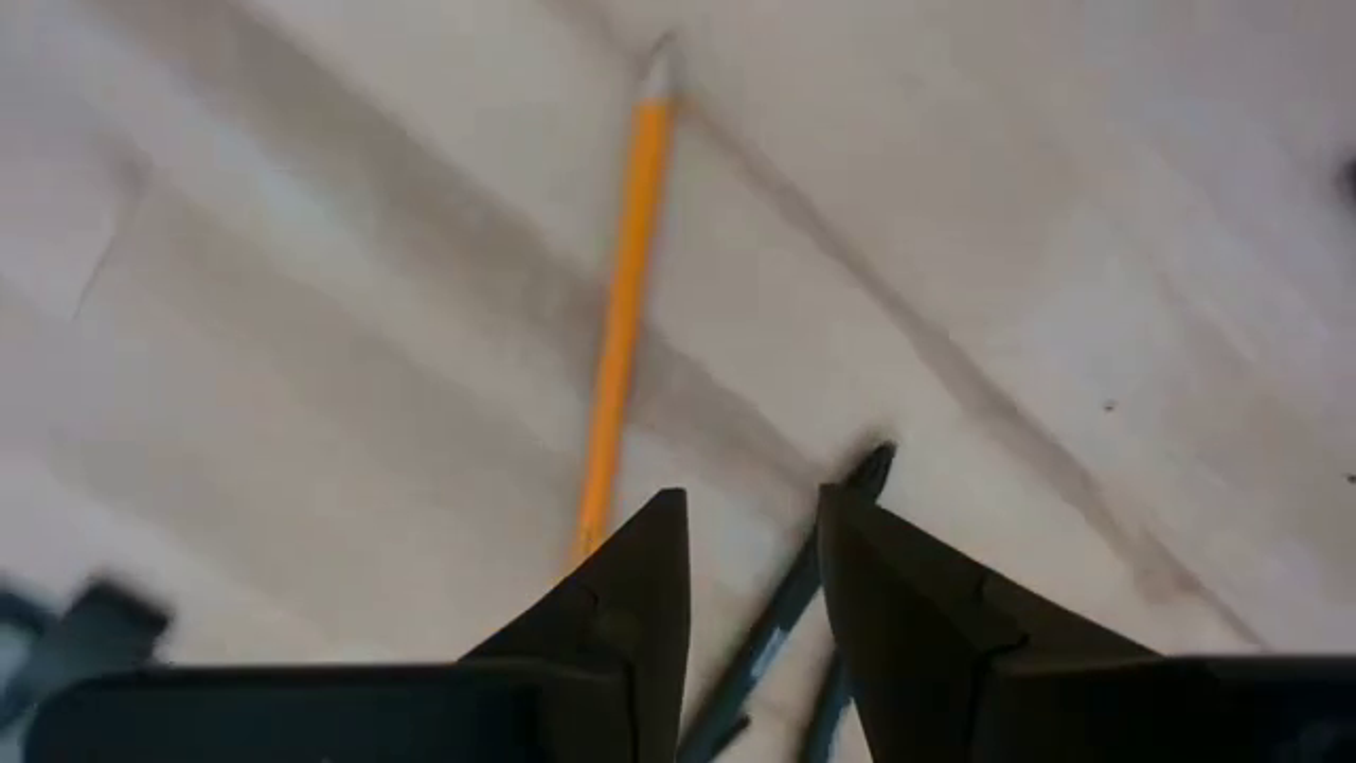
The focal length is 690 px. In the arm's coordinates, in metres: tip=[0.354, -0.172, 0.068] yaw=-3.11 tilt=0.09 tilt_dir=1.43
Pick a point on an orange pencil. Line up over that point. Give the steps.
Orange pencil: pixel (617, 342)
Spot straight below the gripper: (729, 339)
Gap right in the picture ≈ -0.028 m
Gap up in the picture ≈ 0.001 m
Picture right, in the arm's axes = (cos(yaw), sin(yaw)) = (cos(-3.11), sin(-3.11)) = (-1.000, -0.032)
Picture up, in the arm's axes = (-sin(yaw), cos(yaw)) = (0.032, -1.000)
Move = gap right × picture right + gap up × picture up = -0.028 × (-1.000, -0.032) + 0.001 × (0.032, -1.000) = (0.028, 0.000) m
Target = tip + move = (0.354, -0.172) + (0.028, 0.000) = (0.382, -0.172) m
Distance to move = √(0.028² + 0.000²) = 0.028 m
Already lined up (within 0.02 m)? 0.028 ≥ 0.02, so no
